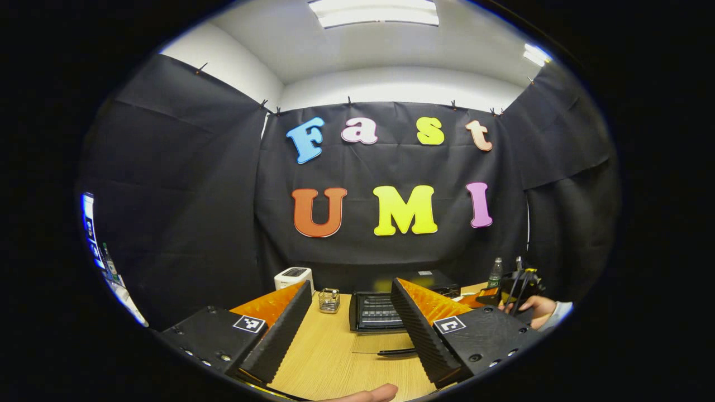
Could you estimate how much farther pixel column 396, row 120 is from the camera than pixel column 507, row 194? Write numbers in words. Two hundred fifty-seven millimetres
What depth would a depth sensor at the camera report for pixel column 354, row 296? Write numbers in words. Four hundred thirty-one millimetres
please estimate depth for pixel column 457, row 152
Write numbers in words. Nine hundred twenty-two millimetres
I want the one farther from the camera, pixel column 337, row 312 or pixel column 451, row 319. Pixel column 337, row 312
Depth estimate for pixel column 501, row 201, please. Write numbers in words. Seven hundred ninety-one millimetres
